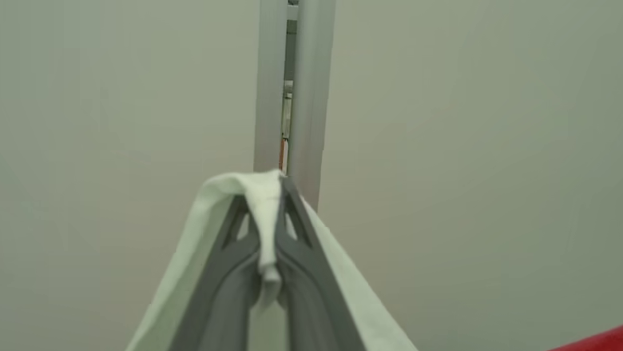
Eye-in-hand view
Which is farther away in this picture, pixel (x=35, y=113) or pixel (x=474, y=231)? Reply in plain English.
Pixel (x=474, y=231) lies farther out.
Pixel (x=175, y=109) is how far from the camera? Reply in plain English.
About 0.365 m.
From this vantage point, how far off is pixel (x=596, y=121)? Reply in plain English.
Approximately 0.630 m.
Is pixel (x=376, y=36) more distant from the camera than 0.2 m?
Yes.
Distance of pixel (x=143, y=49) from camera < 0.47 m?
Yes.
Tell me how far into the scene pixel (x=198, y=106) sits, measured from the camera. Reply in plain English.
0.375 m from the camera.
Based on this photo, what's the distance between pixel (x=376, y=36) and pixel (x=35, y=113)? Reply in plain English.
That's roughly 0.362 m.
